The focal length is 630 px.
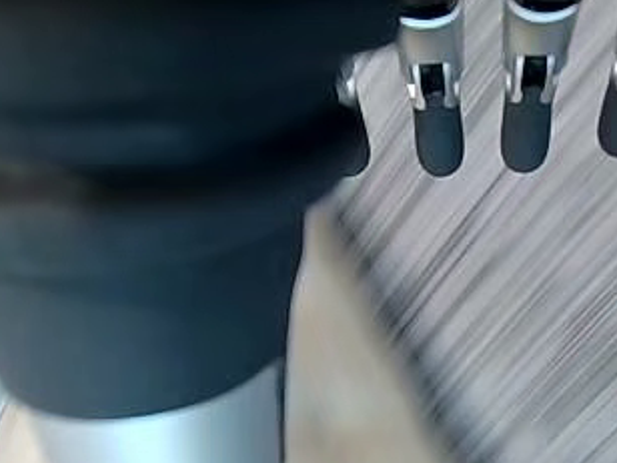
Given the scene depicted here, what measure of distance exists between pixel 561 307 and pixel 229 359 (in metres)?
0.73

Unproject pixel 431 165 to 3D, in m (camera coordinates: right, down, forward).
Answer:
(0.041, -0.022, 0.205)

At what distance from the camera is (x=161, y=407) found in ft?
0.19

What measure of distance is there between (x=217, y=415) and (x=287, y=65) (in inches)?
1.26

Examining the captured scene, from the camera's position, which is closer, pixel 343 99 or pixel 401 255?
pixel 343 99

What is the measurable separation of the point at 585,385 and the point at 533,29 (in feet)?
2.09

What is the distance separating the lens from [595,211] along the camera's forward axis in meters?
0.71

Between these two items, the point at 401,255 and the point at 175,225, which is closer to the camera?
the point at 175,225

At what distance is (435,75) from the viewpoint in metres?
0.16

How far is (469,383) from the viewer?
79.9 centimetres

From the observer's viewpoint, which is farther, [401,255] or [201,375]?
[401,255]

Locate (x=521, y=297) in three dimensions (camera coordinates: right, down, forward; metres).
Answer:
(0.270, 0.083, 0.765)

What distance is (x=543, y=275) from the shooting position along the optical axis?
0.75m

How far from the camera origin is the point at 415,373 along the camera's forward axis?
0.88 metres

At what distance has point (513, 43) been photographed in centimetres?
14.8

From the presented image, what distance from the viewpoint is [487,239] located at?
2.710 feet

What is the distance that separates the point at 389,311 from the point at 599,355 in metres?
0.35

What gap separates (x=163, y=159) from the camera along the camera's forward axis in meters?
0.05

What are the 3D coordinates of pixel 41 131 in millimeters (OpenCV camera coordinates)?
(-18, -7, 48)

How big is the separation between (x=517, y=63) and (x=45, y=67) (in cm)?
13.1

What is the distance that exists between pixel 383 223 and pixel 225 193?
37.57 inches
